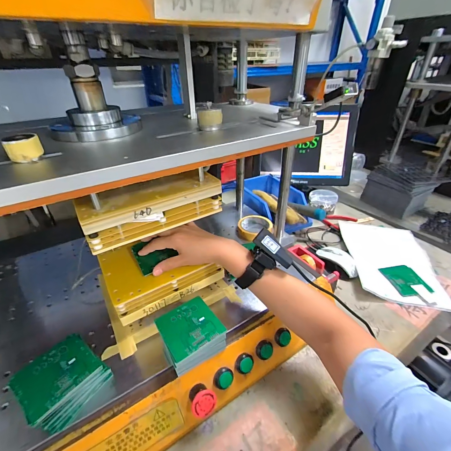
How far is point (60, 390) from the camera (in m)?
0.33
